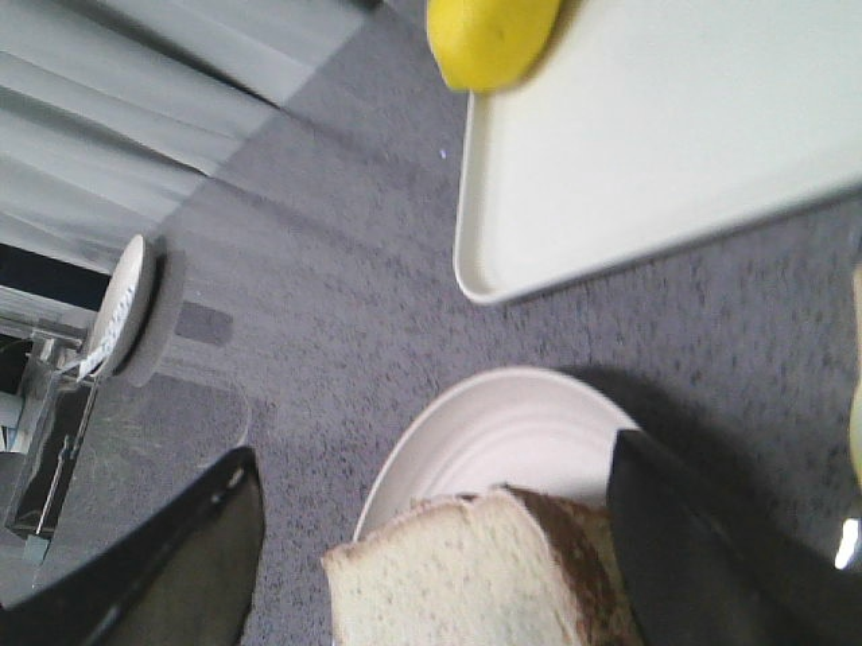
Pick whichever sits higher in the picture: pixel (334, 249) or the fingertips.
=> Pixel (334, 249) is higher in the picture.
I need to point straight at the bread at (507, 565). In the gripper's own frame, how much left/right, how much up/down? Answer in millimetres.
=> It's 20 mm to the right and 68 mm down.
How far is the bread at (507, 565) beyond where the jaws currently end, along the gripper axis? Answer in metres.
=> Approximately 0.057 m.
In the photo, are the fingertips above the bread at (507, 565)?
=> Yes.
